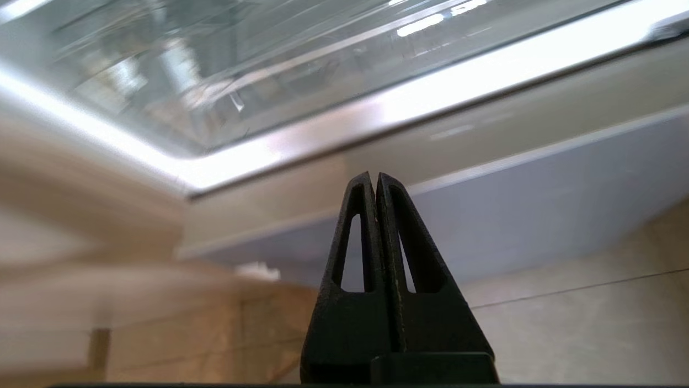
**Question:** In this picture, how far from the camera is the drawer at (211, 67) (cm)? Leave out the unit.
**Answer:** 29.8

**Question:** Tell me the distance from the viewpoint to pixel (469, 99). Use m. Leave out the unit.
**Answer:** 0.326

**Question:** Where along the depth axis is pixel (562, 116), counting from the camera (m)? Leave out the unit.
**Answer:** 0.300

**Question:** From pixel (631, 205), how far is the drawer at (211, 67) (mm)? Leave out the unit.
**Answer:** 609

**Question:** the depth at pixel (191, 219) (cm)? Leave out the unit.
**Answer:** 39.4

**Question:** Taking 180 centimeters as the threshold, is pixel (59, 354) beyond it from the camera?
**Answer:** nope

